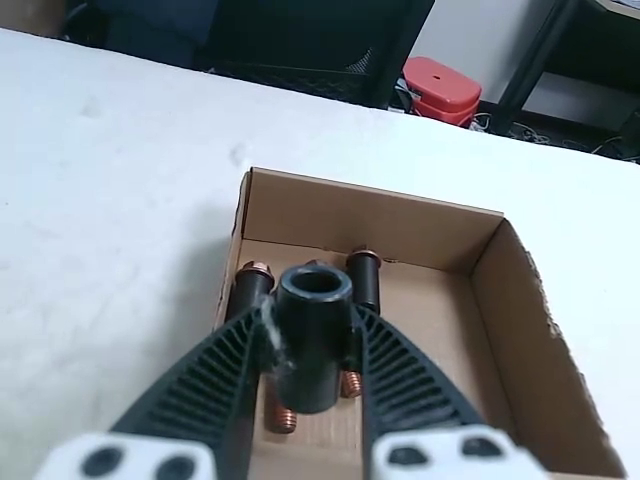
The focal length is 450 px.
[INFO] measured distance the black sleeve at pixel (305,372) to pixel (195,230) (metres): 0.18
[INFO] measured distance pixel (537,128) to pixel (186,119) (metres): 2.49
[INFO] measured distance pixel (4,405) to pixel (302,210) (metres): 0.17
[INFO] measured distance pixel (323,459) to pixel (376,219) (metres): 0.15
